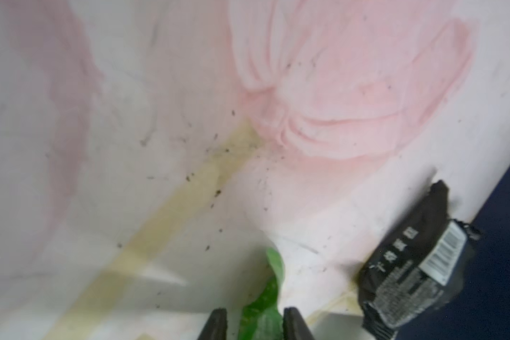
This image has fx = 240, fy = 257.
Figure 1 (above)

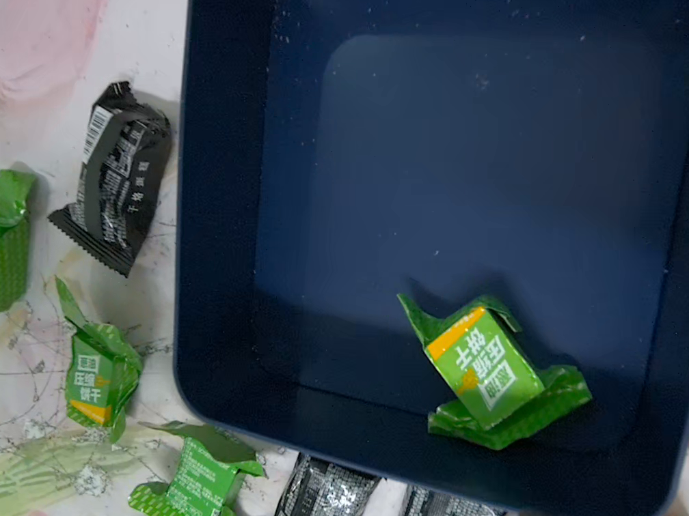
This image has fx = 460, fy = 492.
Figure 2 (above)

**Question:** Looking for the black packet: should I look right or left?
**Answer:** left

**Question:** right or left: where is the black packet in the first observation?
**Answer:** right

